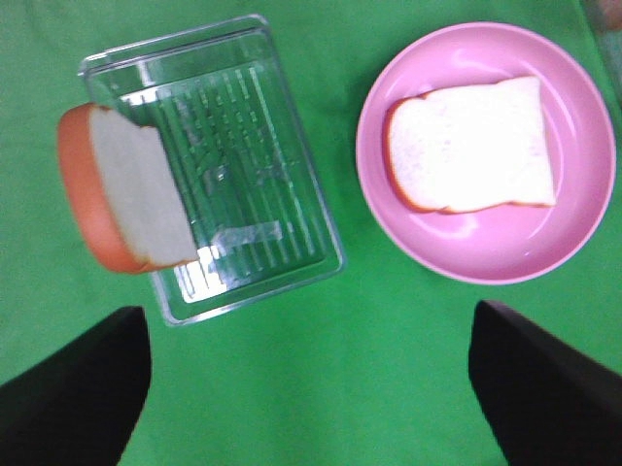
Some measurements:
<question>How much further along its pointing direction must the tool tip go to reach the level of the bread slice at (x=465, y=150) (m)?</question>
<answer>The gripper's remaining advance to be level with the bread slice at (x=465, y=150) is 0.273 meters.</answer>
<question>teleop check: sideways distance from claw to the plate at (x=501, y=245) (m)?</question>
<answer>For the fingers to line up with the plate at (x=501, y=245), the hand should shift 0.165 meters right.</answer>
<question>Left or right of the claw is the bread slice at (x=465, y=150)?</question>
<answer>Horizontally, the bread slice at (x=465, y=150) is offset from the gripper to the right.</answer>
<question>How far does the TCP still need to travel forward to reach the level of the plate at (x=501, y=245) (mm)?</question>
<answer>Along the gripper's pointing direction, the plate at (x=501, y=245) lies ahead of the fingertips by 264 millimeters.</answer>
